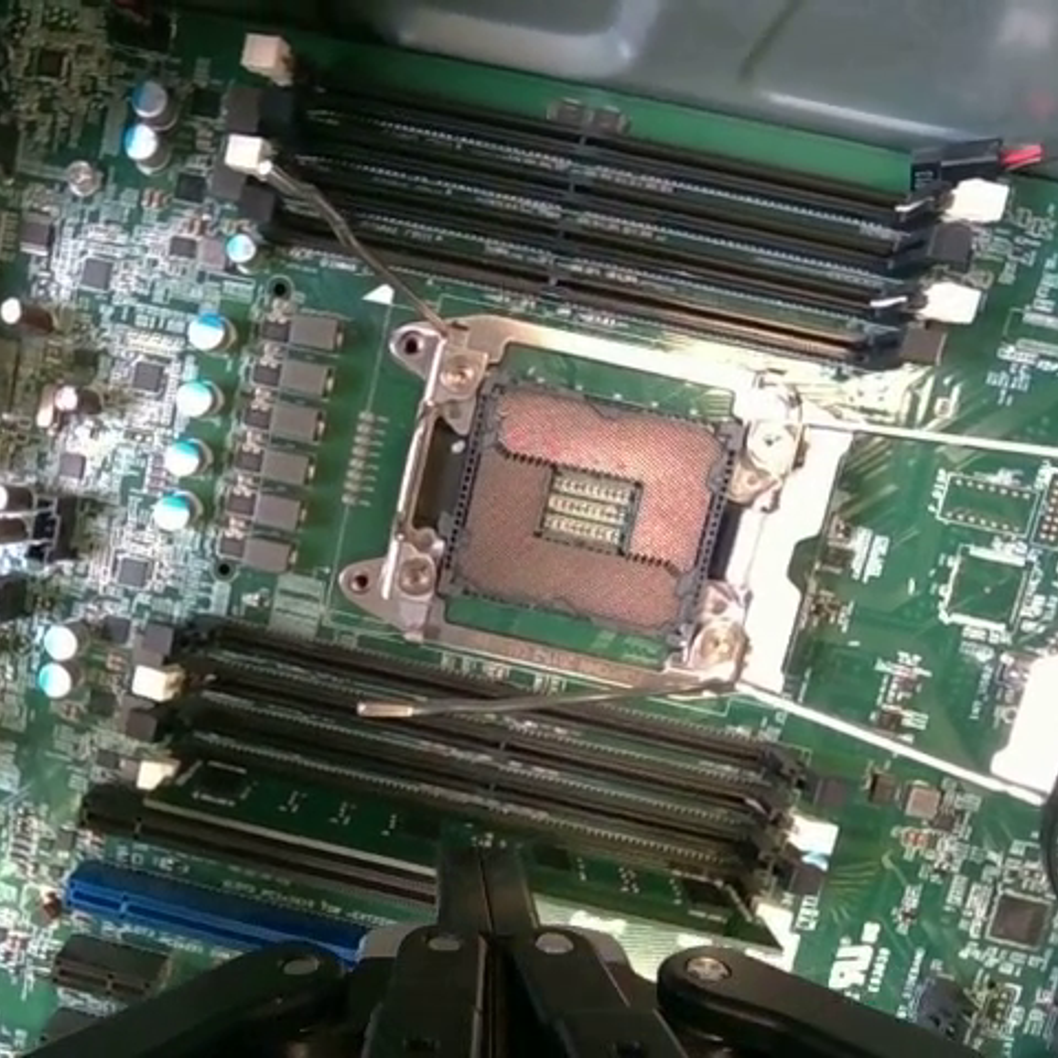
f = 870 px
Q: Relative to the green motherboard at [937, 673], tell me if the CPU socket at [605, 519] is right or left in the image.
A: Left
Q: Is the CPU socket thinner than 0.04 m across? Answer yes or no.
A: No
